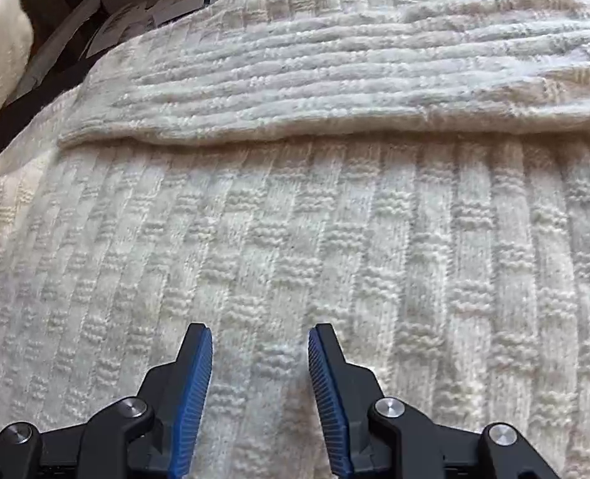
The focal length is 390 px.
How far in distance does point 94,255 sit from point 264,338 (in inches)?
4.50

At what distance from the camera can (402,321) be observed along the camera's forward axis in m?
0.127

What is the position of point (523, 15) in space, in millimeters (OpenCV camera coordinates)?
(140, -130, 170)

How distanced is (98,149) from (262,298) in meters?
0.186

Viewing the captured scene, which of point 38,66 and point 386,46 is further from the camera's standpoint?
point 38,66

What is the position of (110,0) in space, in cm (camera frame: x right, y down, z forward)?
(-49.9, -66.6, 82.7)

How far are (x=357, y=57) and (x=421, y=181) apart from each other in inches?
3.58

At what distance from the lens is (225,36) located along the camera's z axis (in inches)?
10.65

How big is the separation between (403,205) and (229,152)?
0.097m

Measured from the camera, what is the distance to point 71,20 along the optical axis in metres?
0.753

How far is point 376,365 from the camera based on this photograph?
122 mm

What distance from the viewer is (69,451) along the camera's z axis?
63 millimetres

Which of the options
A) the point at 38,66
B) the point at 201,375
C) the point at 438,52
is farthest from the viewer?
the point at 38,66

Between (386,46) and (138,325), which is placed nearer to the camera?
(138,325)

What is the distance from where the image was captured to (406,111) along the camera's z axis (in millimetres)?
159

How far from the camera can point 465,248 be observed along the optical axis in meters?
0.132

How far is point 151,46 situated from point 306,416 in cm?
34.2

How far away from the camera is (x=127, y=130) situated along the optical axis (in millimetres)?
233

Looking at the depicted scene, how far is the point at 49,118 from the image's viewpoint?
33.3cm

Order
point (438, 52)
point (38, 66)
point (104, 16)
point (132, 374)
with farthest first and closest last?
point (104, 16), point (38, 66), point (438, 52), point (132, 374)

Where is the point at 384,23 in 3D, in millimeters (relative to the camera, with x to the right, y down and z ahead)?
(60, -136, 213)

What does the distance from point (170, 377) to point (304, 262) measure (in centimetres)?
7.5

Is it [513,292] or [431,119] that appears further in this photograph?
[431,119]
